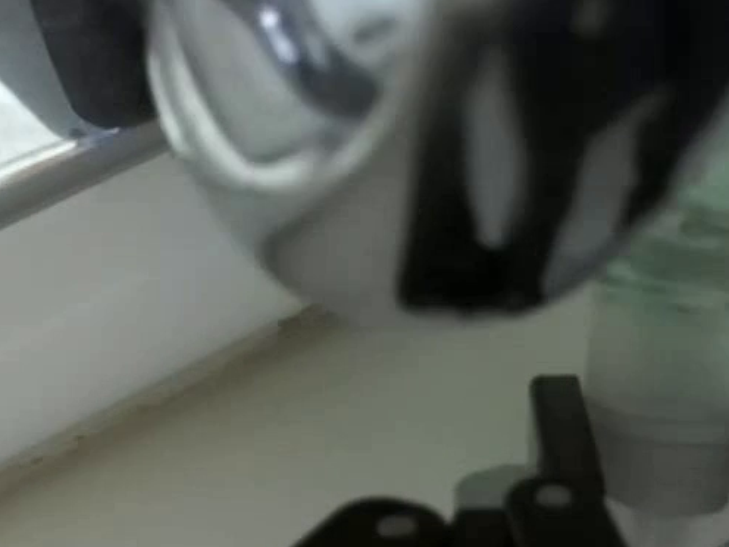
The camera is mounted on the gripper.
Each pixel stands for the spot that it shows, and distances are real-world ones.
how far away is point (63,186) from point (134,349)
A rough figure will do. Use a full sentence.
A straight line from point (134,349) to point (63,186) would be 4 centimeters long.
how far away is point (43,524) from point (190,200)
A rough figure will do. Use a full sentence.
A straight line from point (190,200) to point (43,524) would be 7 centimeters long.
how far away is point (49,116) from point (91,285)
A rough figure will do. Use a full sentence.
A straight line from point (91,285) to point (49,116) would be 4 centimeters long.
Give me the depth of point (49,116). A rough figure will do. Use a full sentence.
The z-distance from the camera to point (49,116) is 19 centimeters.
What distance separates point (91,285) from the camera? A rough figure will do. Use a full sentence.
Point (91,285) is at a depth of 22 centimeters.
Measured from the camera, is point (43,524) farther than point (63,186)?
yes
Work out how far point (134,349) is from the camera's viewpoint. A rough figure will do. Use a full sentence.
Point (134,349) appears at a camera distance of 22 centimeters.
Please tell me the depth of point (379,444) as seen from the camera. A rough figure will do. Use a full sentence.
From the lens, point (379,444) is about 21 centimeters away.
